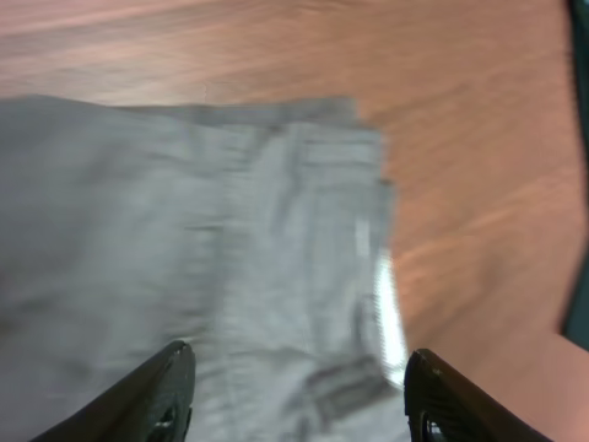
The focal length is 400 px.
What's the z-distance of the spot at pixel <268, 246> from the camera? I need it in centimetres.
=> The camera is 27.3 centimetres from the spot at pixel <268, 246>.
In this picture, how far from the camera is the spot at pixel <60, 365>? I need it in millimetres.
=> I'd say 219 millimetres.
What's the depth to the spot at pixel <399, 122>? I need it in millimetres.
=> 320 millimetres from the camera.
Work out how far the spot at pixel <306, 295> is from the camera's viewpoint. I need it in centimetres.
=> 28.8 centimetres.
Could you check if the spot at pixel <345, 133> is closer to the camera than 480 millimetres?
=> yes
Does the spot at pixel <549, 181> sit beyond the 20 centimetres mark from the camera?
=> yes
